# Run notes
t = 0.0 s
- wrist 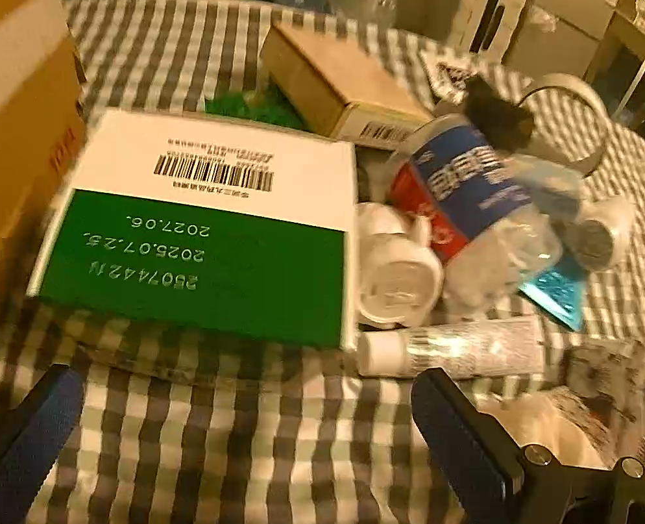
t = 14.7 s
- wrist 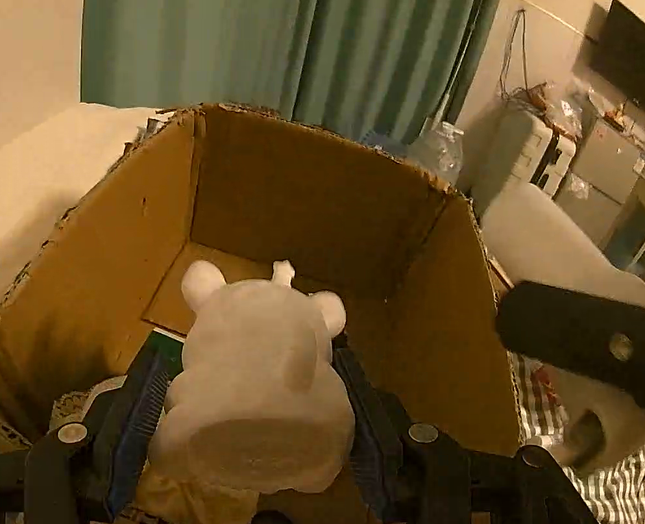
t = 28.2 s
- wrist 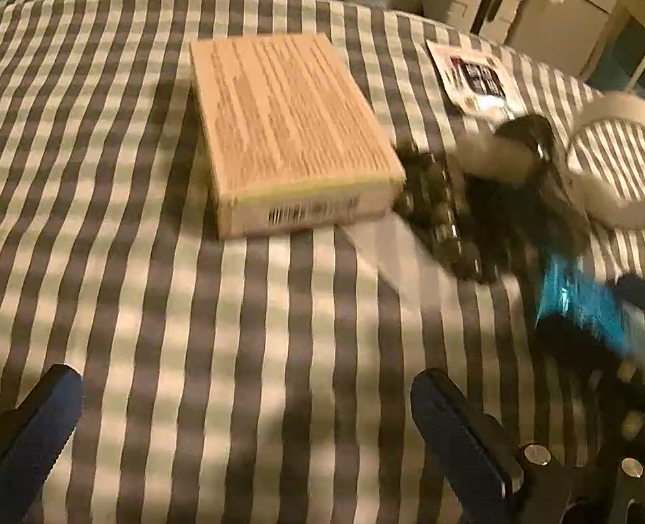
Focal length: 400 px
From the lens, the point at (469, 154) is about 17.5 cm away.
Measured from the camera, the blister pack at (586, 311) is 16.0 cm away.
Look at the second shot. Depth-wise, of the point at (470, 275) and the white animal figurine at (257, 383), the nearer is the white animal figurine at (257, 383).
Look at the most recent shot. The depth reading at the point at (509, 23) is 113.9 cm.
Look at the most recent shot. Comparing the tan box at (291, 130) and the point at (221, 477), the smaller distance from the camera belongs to the point at (221, 477).
